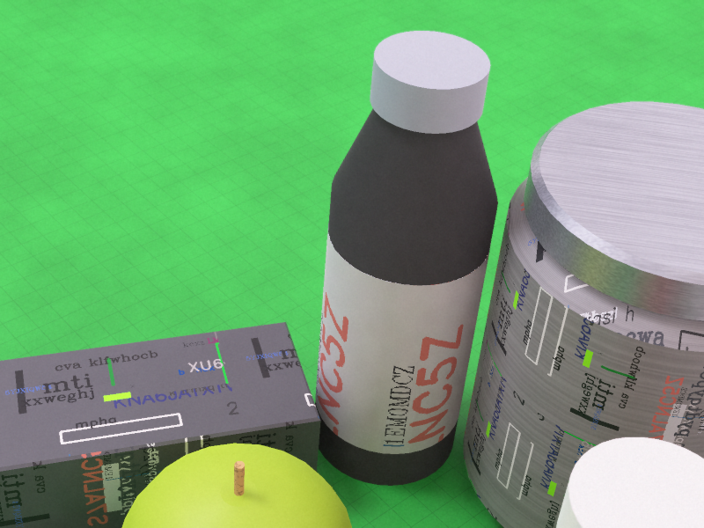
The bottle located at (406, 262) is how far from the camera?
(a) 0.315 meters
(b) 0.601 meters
a
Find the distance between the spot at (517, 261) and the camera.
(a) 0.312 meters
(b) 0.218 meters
a
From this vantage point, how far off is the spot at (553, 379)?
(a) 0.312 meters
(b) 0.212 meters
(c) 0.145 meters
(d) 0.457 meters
a
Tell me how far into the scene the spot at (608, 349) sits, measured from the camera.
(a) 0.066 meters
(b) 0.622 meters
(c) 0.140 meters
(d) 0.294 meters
d
